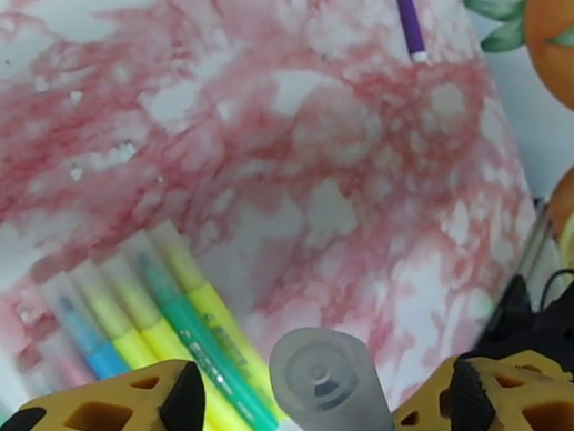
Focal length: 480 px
Input: After the wrist spins the camera 180 degrees about its viewing axis, where does the translucent tube-shaped cap located at [172, 246] appear, left or right?
[A] left
[B] right
Output: [B]
Input: A hand reaching in from which edge of the photo is more likely to knock the translucent tube-shaped cap located at [172, 246], right or left?
[A] left
[B] right
Output: [A]
